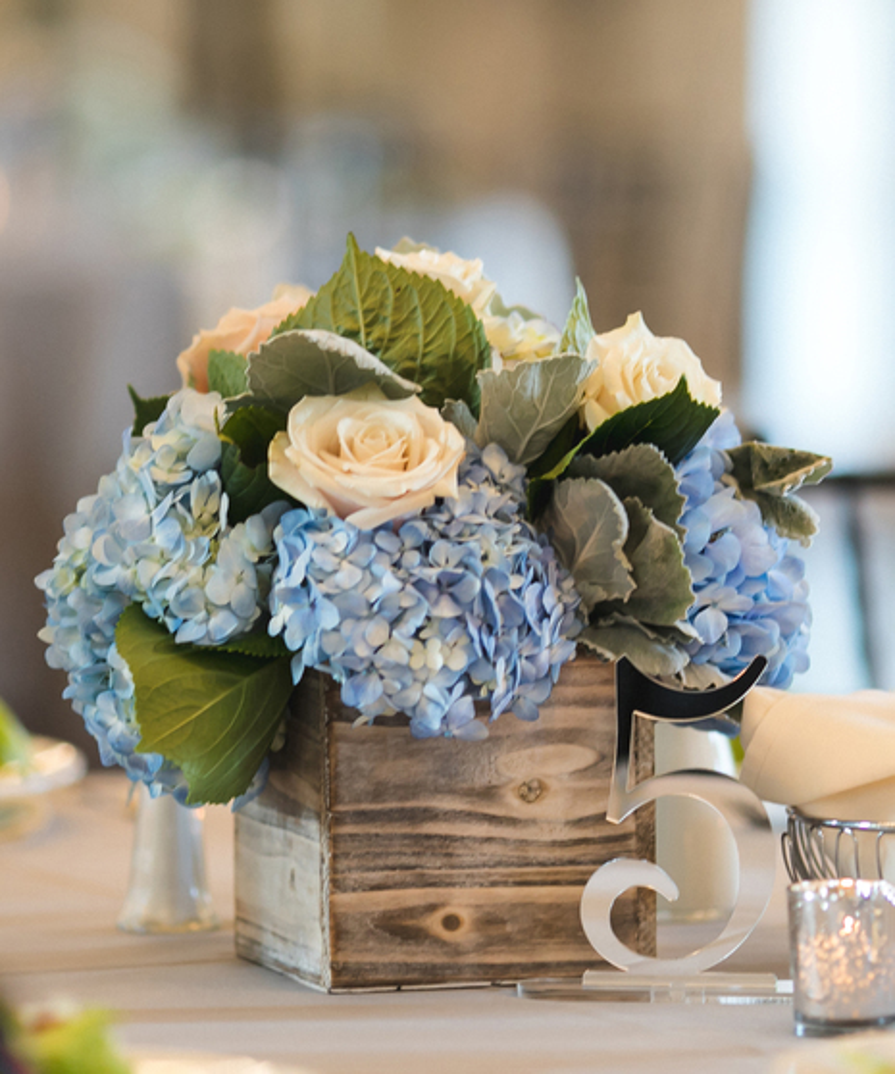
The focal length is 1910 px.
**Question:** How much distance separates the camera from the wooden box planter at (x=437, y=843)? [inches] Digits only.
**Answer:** 33.6

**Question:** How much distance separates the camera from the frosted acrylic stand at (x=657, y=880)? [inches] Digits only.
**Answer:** 33.3

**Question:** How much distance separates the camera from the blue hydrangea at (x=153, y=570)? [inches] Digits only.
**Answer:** 32.5

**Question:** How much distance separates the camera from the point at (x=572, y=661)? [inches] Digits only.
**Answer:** 33.9

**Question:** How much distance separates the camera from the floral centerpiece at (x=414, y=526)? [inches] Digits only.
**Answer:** 31.8

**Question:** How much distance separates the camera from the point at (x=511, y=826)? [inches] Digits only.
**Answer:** 33.9

